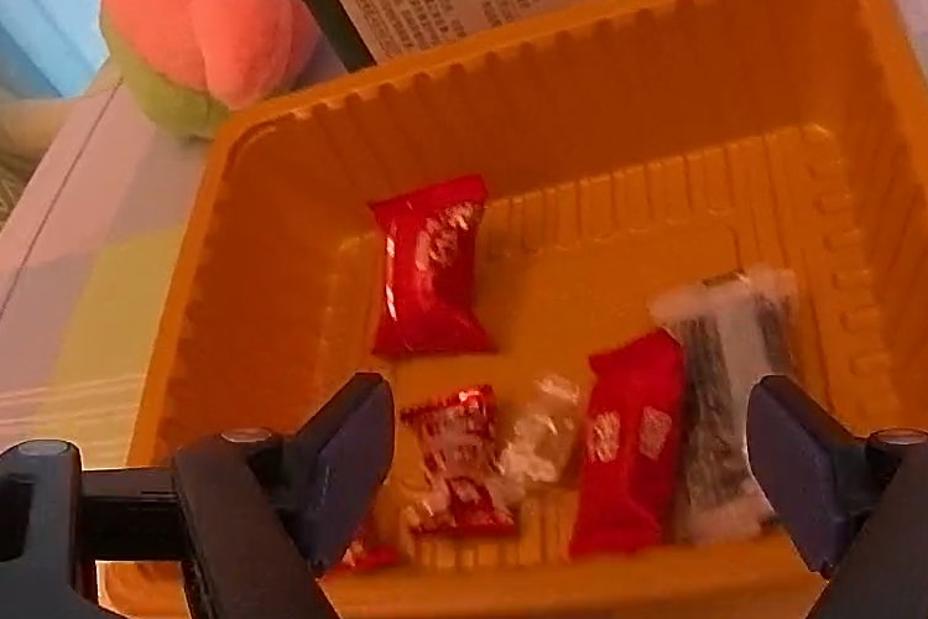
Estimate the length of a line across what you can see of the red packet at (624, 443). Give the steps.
Real size ≈ 2.9 cm
Edges: (584, 439), (682, 450)
Size in pixels = √((682 − 584)² + (450 − 439)²) = 99 px
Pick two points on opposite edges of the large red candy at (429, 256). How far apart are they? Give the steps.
Real size ≈ 6.2 cm
Edges: (426, 188), (434, 356)
Size in pixels = √((434 − 426)² + (356 − 188)²) = 168 px
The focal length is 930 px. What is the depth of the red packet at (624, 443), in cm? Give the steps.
Depth = focal length × real size ÷ size in pixels = 930 × 2.9 ÷ 99 = 27.2 cm
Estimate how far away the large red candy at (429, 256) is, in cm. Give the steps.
Depth = focal length × real size ÷ size in pixels = 930 × 6.2 ÷ 168 = 34.3 cm
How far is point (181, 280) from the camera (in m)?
0.325
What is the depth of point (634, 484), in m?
0.254
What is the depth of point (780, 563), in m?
0.196
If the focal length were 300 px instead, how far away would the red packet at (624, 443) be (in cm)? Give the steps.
Depth = focal length × real size ÷ size in pixels = 300 × 2.9 ÷ 99 = 8.8 cm
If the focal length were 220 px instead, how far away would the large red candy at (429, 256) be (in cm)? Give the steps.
Depth = focal length × real size ÷ size in pixels = 220 × 6.2 ÷ 168 = 8.1 cm
